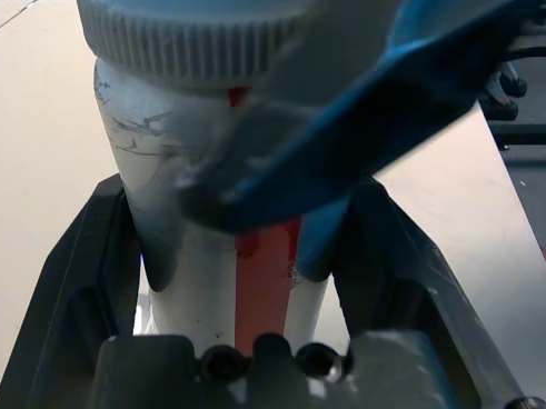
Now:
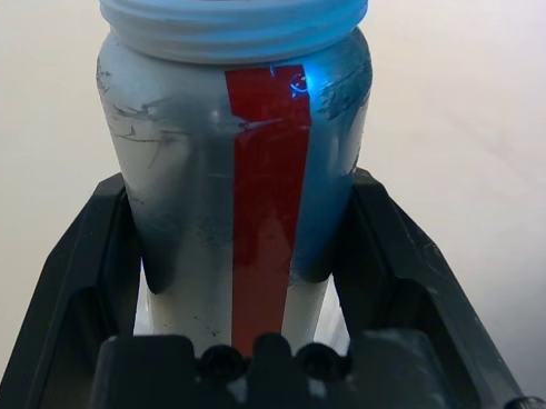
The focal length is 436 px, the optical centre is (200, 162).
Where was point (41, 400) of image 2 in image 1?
on the gripper
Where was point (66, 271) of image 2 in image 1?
on the gripper
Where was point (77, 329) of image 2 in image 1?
on the gripper
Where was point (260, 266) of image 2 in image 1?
on the gripper
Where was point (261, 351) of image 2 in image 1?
on the gripper
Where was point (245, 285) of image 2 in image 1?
on the gripper
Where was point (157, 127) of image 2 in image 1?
moved
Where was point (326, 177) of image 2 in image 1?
on the gripper
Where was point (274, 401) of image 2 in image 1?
on the gripper
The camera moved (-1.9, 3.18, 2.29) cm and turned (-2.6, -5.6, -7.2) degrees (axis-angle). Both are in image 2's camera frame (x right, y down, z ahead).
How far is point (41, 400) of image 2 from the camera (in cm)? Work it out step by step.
Same point in image 1: it moves with the camera, so can't triangulate
Depth ≈ 6.2 cm
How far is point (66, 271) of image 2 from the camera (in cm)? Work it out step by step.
Same point in image 1: it moves with the camera, so can't triangulate
Depth ≈ 8.2 cm
